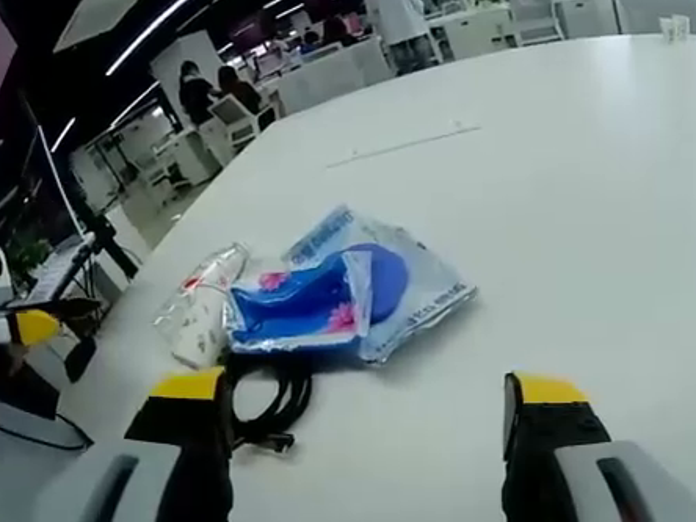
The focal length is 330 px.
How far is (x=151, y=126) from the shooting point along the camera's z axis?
15.008 ft

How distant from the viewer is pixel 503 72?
0.645 metres

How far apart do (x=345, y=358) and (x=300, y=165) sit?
50.0cm

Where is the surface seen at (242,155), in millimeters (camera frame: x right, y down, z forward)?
(-344, -331, 986)

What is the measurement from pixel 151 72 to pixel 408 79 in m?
5.566

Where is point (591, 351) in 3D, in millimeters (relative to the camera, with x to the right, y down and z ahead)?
(167, 68, 177)

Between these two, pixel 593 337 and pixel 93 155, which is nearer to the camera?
pixel 593 337

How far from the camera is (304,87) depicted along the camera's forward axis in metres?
1.144

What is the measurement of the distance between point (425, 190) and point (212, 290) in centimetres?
28.1

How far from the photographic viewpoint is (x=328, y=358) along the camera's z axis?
11.05 inches

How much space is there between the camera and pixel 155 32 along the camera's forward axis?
11.788ft

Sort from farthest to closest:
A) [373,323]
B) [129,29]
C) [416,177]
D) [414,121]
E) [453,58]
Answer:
[129,29] > [453,58] > [414,121] > [416,177] > [373,323]

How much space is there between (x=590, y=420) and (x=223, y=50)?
6250 mm

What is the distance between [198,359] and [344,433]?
0.157 metres

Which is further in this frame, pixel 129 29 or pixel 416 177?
pixel 129 29

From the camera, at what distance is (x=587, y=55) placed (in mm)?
562

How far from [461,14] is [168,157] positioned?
4109 mm

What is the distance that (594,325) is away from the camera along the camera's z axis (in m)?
0.189

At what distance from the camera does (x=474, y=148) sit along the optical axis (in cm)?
43.4

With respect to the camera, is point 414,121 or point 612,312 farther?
point 414,121

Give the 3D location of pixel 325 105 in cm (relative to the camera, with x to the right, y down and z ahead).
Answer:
(-8.3, -53.1, 104.5)

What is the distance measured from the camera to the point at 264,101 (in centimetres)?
324.2

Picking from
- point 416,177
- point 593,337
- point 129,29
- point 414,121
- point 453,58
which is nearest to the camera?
point 593,337
